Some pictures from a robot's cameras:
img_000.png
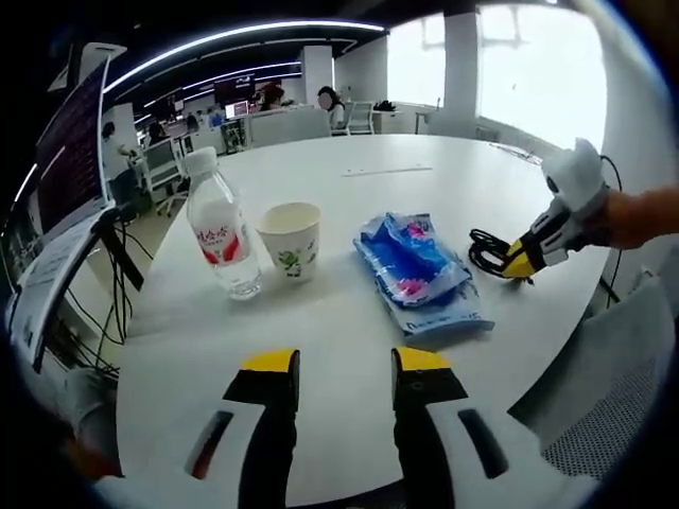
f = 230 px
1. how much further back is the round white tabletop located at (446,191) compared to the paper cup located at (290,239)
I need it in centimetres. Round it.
Just about 27 cm.
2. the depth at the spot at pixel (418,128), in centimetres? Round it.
Looks like 286 cm.
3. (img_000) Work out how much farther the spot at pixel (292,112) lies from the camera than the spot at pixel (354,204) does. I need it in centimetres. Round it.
The spot at pixel (292,112) is 58 cm farther back.
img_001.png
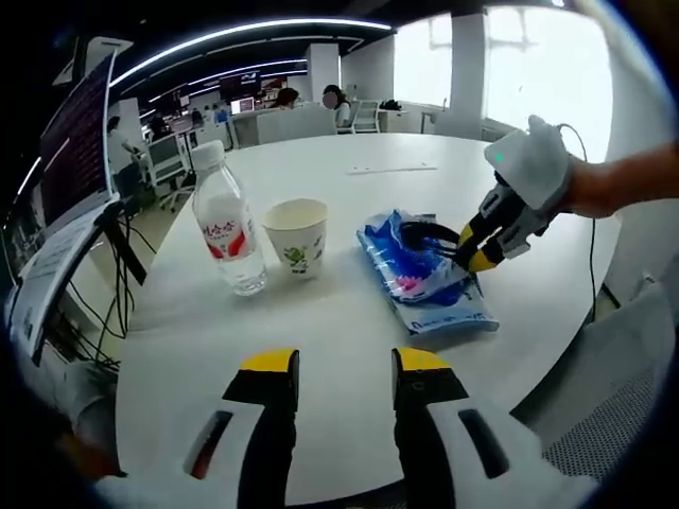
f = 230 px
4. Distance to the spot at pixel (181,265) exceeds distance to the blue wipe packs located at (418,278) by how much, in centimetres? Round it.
Around 5 cm, I think.
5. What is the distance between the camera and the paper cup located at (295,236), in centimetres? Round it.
Roughly 22 cm.
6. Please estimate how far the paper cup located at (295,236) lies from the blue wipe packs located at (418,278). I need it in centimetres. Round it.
I get 14 cm.
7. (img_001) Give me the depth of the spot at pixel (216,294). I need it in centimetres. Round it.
25 cm or so.
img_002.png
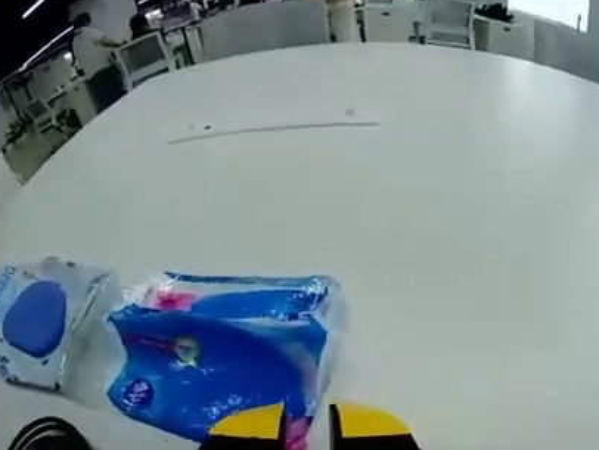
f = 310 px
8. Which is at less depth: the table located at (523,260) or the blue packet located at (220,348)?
The blue packet sits closer.
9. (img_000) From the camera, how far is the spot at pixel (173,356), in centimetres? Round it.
About 18 cm from the camera.
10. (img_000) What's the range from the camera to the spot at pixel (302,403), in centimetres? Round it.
It's 16 cm away.
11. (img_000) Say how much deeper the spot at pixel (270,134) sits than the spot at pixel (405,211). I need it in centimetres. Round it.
61 cm.
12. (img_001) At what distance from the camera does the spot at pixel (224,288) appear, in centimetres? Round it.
Roughly 26 cm from the viewpoint.
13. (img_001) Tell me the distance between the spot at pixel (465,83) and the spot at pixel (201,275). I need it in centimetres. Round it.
Roughly 347 cm in a straight line.
